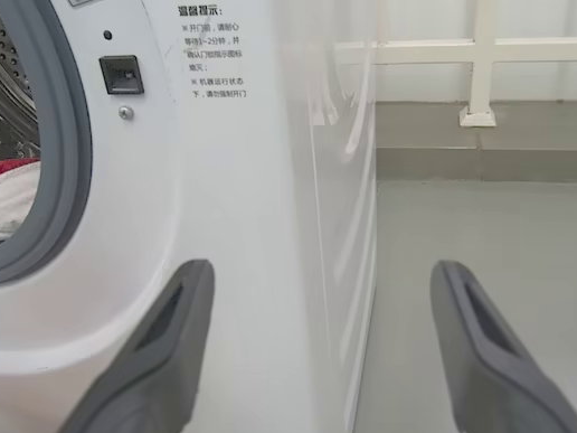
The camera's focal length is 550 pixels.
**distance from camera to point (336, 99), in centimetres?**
About 38.2 centimetres.

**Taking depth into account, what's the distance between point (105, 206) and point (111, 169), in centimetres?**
Roughly 3.0 centimetres.

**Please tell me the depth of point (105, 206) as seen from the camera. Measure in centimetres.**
Point (105, 206) sits about 35.4 centimetres away.

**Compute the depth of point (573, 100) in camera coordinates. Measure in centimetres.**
Its depth is about 114.6 centimetres.

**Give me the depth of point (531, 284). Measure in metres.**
Roughly 0.792 metres from the viewpoint.

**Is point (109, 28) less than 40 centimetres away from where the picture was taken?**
yep

